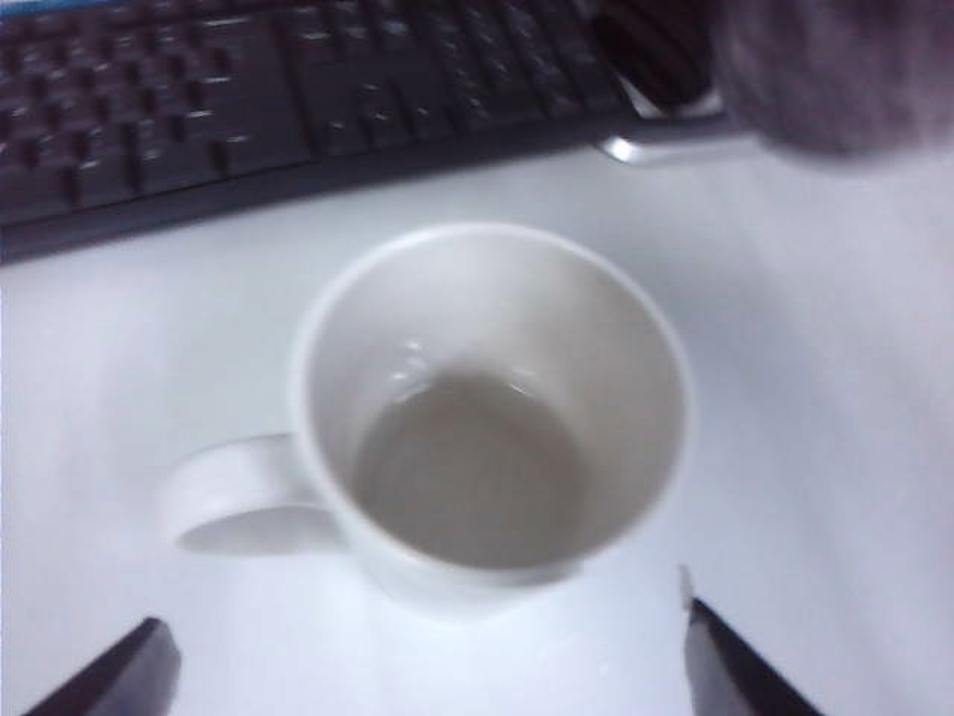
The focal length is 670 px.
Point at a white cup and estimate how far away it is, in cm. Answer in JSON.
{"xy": [488, 387], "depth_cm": 21.5}
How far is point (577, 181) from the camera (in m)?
0.33
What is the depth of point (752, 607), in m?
0.25
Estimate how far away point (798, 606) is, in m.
0.25
